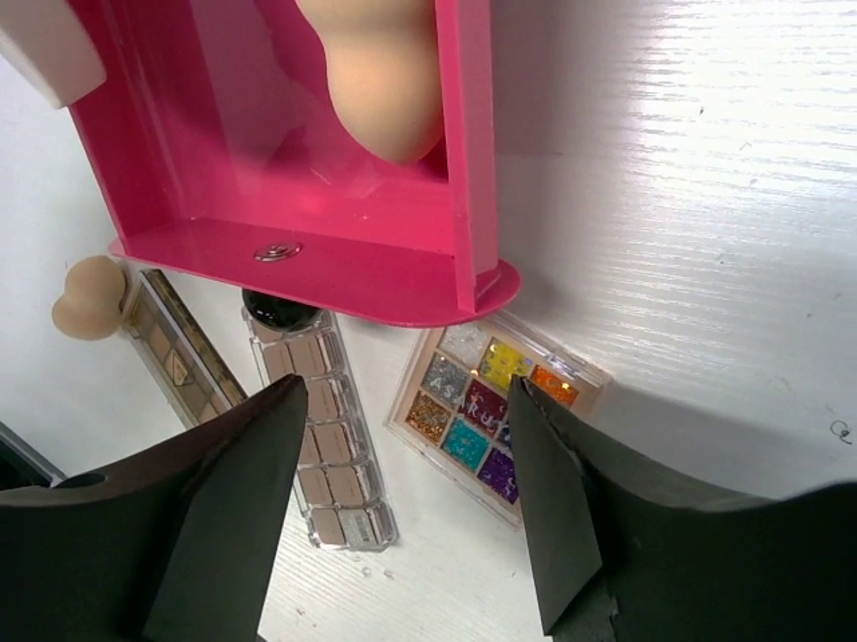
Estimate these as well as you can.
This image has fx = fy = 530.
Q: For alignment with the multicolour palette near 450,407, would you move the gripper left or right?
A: right
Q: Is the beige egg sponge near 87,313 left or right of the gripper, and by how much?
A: left by 8.2 inches
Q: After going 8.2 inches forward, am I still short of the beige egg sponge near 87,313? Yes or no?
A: no
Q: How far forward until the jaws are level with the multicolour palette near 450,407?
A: 1.0 inches
